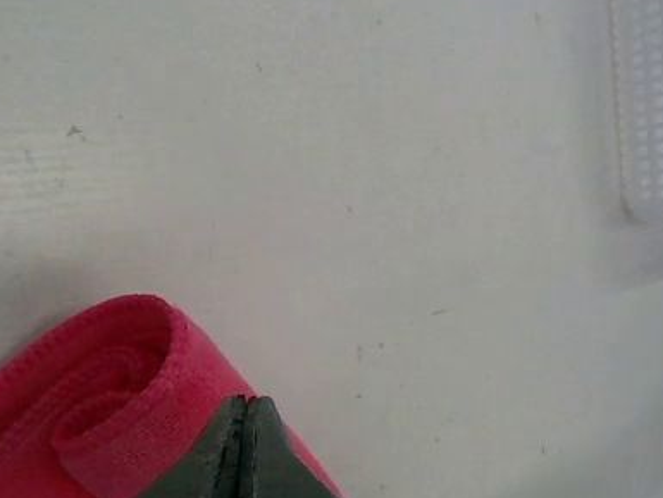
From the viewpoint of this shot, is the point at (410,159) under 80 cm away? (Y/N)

Y.

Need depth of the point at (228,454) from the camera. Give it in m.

0.105 m.

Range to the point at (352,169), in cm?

31.1 cm.

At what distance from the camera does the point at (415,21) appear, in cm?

34.8 cm.

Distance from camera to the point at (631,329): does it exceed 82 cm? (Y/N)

N.

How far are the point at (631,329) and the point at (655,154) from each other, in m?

0.133 m.

